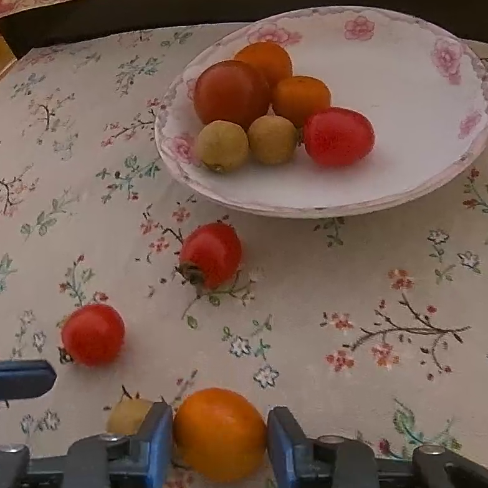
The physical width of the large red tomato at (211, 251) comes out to 1.0 inches.
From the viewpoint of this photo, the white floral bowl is 8.9 inches away.
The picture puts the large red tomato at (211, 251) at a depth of 7.9 inches.
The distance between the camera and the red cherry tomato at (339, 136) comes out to 8.0 inches.
